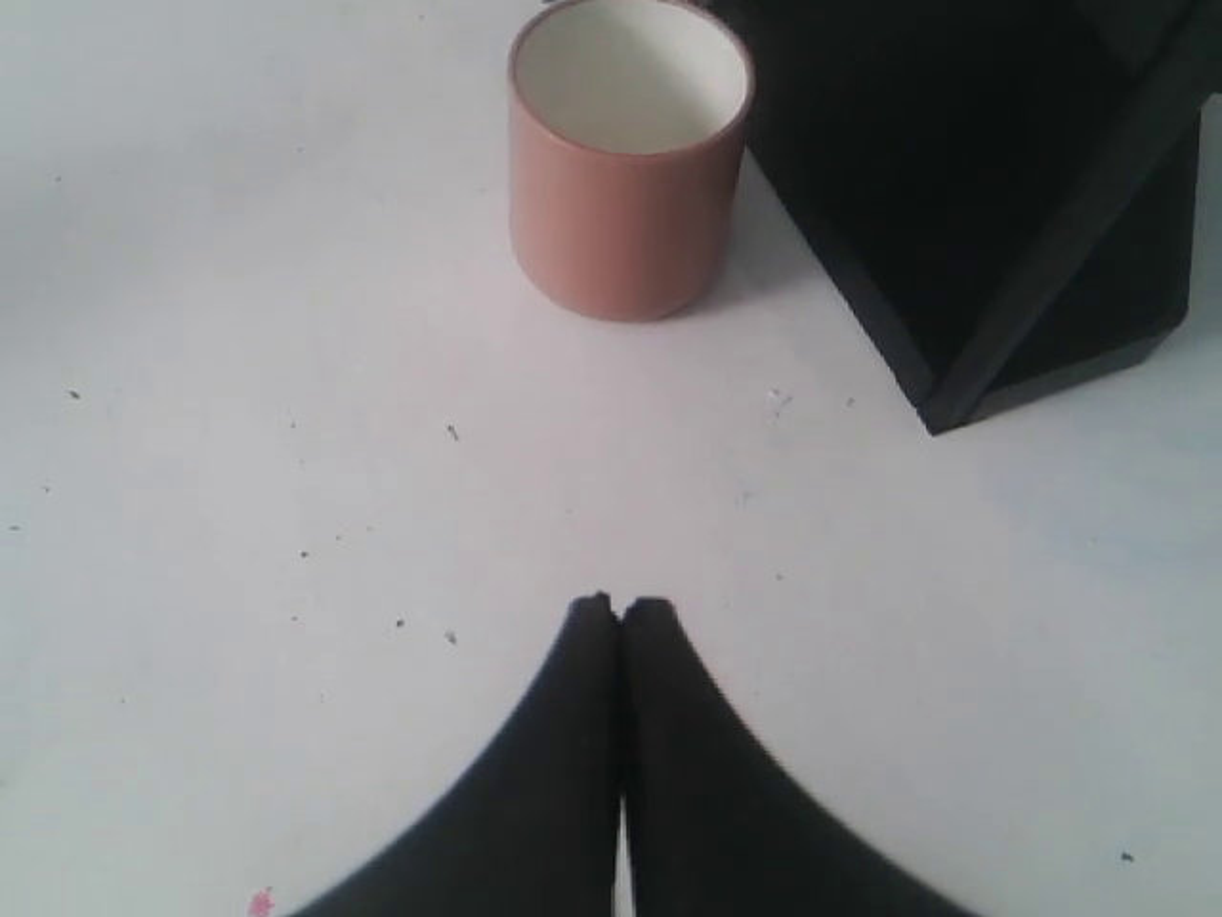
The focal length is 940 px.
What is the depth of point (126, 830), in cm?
26.4
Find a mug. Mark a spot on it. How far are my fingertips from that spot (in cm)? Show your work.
Where the fingertips would meet: pixel (620, 667), depth ~ 12.0 cm
Mug: pixel (631, 90), depth ~ 35.3 cm
Ahead = object depth - fingertip depth = 35.3 - 12.0 = 23.3 cm
Right of the fingertips ~ 0.7 cm
Down from the fingertips ~ -15.4 cm
Total distance = sqrt(ahead**2 + right**2 + down**2) = sqrt(23.3**2 + 0.7**2 + (-15.4)**2) = 27.9 cm
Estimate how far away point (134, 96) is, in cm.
41.2
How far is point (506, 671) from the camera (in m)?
0.293
